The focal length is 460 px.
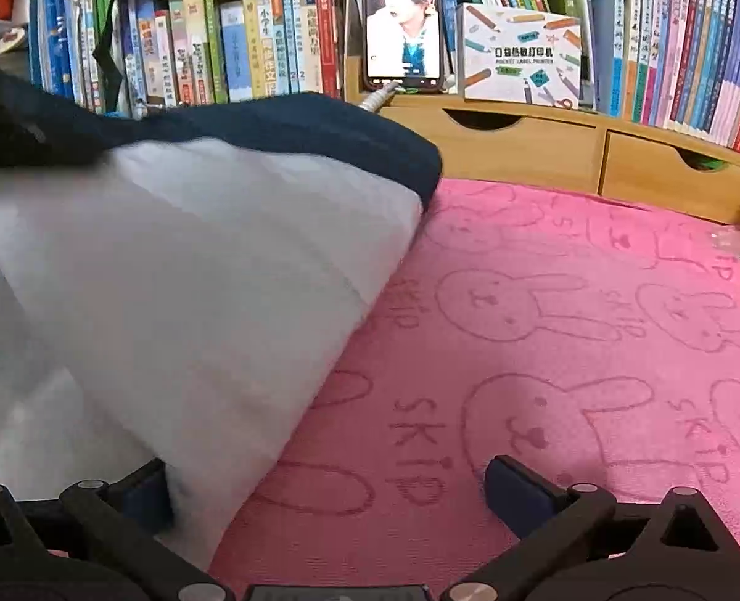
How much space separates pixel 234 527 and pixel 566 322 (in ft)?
0.63

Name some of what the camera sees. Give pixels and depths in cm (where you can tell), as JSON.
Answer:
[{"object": "garment", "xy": [182, 272]}, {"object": "printed box", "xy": [522, 56], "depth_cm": 36.8}, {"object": "pink blanket", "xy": [608, 358], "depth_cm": 21.0}, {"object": "phone", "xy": [402, 19], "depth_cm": 39.5}]

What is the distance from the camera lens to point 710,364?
20.2cm

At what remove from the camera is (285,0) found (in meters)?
0.39

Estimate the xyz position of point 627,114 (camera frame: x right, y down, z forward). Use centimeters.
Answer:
(26.2, -19.5, 39.2)

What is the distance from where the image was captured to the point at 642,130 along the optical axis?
38.3 centimetres

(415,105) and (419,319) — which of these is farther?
(415,105)

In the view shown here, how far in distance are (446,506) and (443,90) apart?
1.264 ft

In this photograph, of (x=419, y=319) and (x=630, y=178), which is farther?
(x=630, y=178)

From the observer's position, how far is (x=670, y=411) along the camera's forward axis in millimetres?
175

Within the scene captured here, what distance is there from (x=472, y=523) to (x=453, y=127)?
35.9 centimetres

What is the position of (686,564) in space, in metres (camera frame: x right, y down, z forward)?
(0.051, 0.039, 0.051)

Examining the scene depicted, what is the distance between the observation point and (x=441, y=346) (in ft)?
0.72

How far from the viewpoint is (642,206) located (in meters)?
0.40

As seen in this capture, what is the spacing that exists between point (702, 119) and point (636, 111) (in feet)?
0.34

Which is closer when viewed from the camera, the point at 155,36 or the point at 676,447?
the point at 676,447

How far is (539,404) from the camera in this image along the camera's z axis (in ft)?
0.61

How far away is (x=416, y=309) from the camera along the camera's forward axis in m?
0.25
